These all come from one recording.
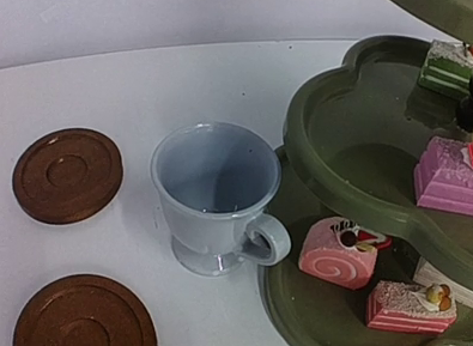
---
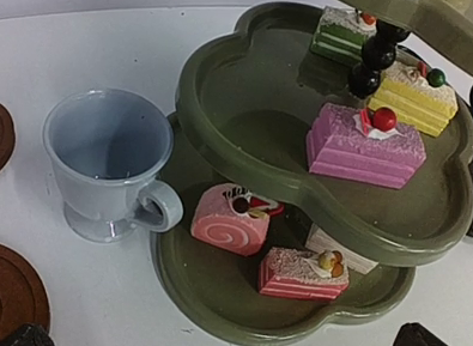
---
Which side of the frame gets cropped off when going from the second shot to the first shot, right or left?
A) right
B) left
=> A
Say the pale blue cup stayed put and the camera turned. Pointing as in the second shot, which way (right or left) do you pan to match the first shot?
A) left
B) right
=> A
